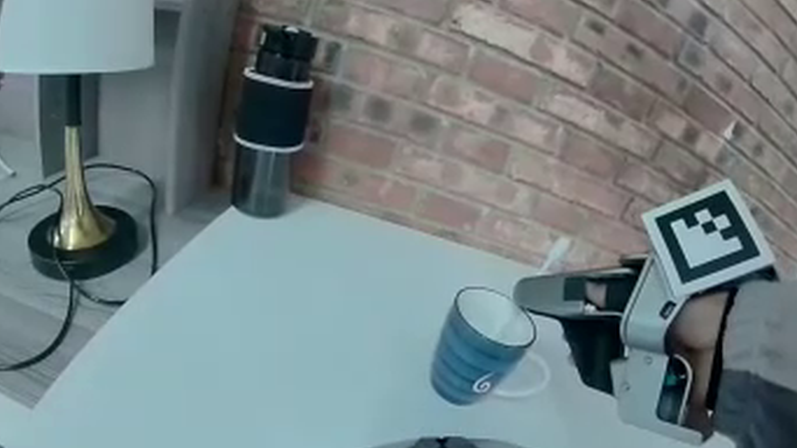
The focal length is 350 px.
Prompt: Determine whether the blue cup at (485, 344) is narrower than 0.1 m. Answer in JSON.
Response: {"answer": true}

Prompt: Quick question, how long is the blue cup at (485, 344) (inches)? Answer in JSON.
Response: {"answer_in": 4.4}

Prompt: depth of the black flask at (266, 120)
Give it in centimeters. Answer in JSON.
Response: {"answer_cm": 37.9}

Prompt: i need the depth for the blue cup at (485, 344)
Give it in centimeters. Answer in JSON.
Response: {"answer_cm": 26.3}

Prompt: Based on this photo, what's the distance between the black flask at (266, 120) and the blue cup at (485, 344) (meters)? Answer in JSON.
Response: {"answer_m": 0.360}

